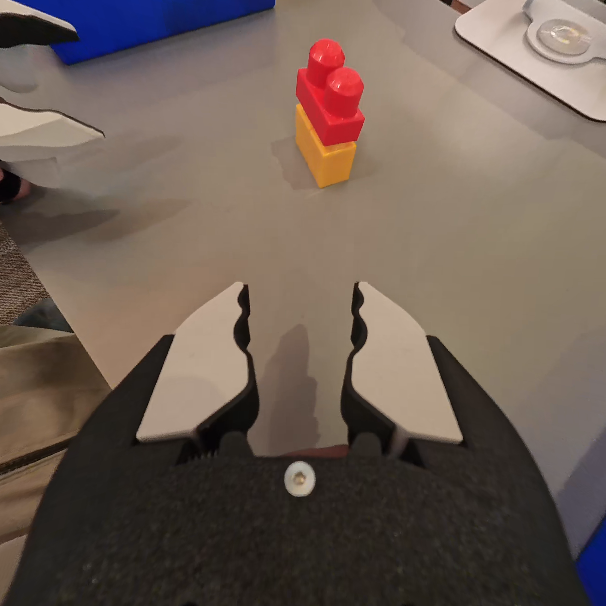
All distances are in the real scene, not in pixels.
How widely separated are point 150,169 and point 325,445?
294 millimetres

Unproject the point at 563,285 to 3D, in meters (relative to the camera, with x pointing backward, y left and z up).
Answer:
(-0.224, -0.230, 0.016)

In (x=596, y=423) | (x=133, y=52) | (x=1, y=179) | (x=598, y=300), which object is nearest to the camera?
(x=1, y=179)

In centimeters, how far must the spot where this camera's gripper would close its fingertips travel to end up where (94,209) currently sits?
22.5

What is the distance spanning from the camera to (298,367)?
0.648 feet

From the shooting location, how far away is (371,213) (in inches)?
9.52

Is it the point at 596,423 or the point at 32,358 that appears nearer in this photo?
the point at 596,423

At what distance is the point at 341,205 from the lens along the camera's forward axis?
244 millimetres

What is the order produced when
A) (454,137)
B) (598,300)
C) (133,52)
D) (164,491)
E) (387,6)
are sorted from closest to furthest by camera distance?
(164,491) < (598,300) < (454,137) < (133,52) < (387,6)

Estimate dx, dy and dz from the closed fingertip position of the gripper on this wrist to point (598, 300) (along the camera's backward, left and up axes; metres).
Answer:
(-0.077, -0.257, -0.007)

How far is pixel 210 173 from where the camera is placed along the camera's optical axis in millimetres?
251

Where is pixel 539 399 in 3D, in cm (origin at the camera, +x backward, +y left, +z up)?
(-19.4, -18.1, -7.4)

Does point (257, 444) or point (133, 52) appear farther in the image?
point (133, 52)

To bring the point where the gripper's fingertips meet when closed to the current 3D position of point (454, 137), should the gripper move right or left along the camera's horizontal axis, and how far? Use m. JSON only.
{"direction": "right", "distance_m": 0.164}

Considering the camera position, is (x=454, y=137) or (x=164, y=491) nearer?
(x=164, y=491)

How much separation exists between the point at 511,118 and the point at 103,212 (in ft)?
1.43

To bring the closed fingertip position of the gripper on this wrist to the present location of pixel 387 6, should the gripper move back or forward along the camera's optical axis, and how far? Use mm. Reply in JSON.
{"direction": "forward", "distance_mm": 197}

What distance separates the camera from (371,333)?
0.301 feet

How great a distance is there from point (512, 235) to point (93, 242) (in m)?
0.38

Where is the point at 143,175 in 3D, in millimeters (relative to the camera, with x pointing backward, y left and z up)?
(-247, 155, 124)

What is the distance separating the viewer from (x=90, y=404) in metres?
0.23

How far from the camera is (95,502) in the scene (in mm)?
49

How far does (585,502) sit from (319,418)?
0.19 m

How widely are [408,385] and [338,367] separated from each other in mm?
129

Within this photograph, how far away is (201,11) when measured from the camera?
301 mm

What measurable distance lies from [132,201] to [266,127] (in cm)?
15.5

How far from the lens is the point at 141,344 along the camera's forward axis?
0.653ft
